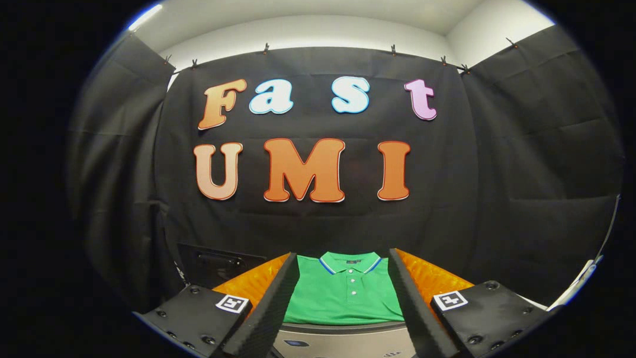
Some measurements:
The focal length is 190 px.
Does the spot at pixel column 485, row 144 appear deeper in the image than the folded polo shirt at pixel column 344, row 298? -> Yes.
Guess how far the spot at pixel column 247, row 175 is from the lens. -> 34 in.
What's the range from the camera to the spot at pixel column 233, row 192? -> 34 in.
